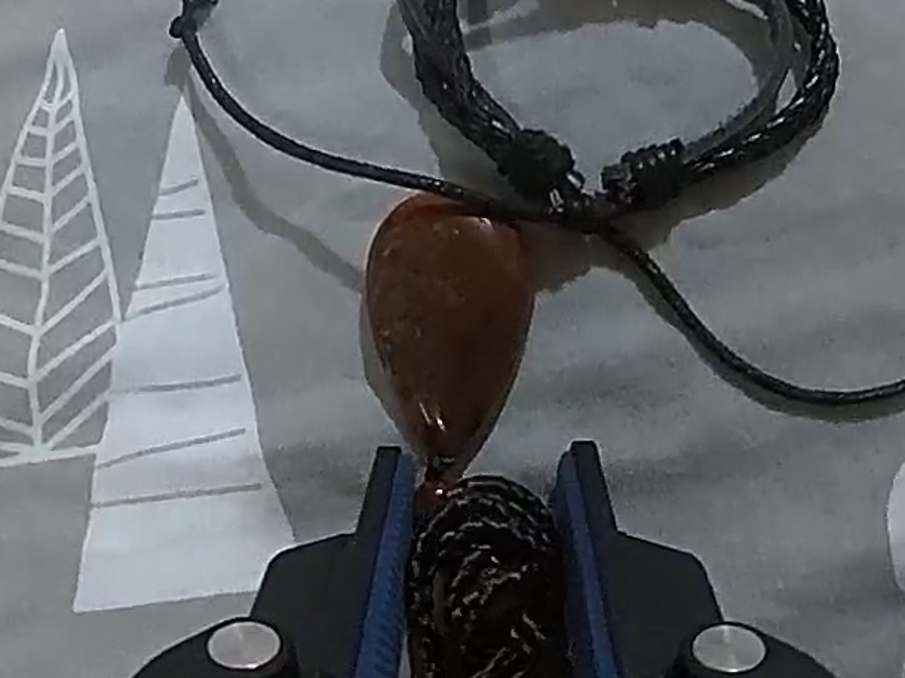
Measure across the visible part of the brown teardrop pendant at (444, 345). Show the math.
Physical span ≈ 2.4 cm
Opposite edges: (360, 326), (520, 362)
Span in the image = √((520 − 360)² + (362 − 326)²) = 164 px
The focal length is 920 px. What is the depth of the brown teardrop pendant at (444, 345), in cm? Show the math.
Distance = focal length × physical span ÷ span in the image = 920 × 2.4 ÷ 164 = 13.5 cm
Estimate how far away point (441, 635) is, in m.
0.11
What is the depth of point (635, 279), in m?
0.14
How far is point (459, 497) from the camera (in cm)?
12.0
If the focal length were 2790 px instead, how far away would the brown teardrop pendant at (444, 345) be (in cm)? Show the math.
Distance = focal length × physical span ÷ span in the image = 2790 × 2.4 ÷ 164 = 40.8 cm
